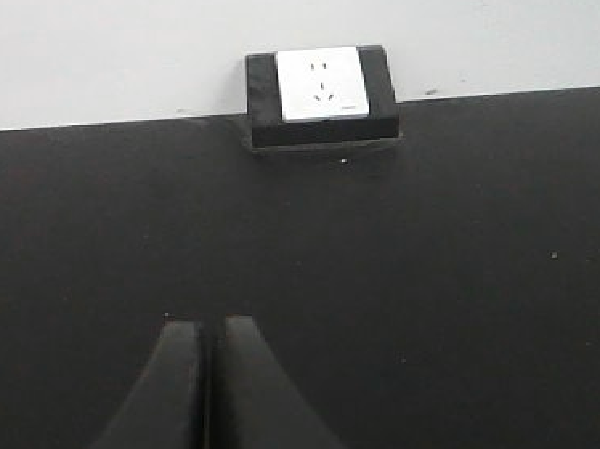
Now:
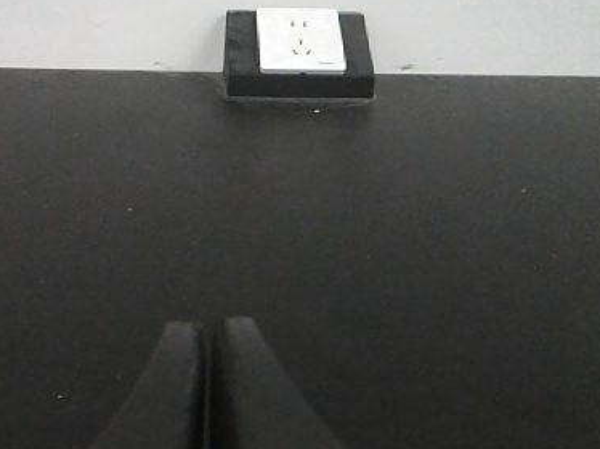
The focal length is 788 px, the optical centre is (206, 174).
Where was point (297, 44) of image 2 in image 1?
[319, 89]
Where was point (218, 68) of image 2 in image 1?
[242, 109]
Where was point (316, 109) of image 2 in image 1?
[343, 158]
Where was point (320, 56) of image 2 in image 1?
[342, 101]
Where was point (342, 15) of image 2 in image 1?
[362, 51]
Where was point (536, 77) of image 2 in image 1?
[565, 91]
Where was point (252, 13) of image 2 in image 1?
[271, 57]
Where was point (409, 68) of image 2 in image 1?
[434, 92]
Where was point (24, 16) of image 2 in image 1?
[46, 78]
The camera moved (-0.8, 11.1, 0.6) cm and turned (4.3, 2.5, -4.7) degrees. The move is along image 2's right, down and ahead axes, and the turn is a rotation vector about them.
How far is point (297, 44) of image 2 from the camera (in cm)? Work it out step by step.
Match in image 1: (319, 89)
Lens distortion: small
Corrected for the turn = (319, 89) rotated by (-4.3, -2.5, 4.7) degrees = (288, 157)
Parallax in y = 157 − 44 = 113 px
Pixels from centre = 157 − 174 = -17 px
Depth = (focal length × move down − pixels from centre × move ahead) ÷ parallax = (788 × 11.1 − (-17) × 0.6) ÷ 113 = (8746.8 − (-10.2)) ÷ 113 = 8757 ÷ 113 = 77.5 cm
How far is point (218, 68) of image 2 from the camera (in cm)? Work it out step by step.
Match in image 1: (242, 109)
Lens distortion: small
Corrected for the turn = (242, 109) rotated by (-4.3, -2.5, 4.7) degrees = (210, 170)
Parallax in y = 170 − 68 = 102 px
Pixels from centre = 170 − 174 = -4 px
Depth = (focal length × move down − pixels from centre × move ahead) ÷ parallax = (788 × 11.1 − (-4) × 0.6) ÷ 102 = (8746.8 − (-2.4)) ÷ 102 = 8749.2 ÷ 102 = 85.8 cm
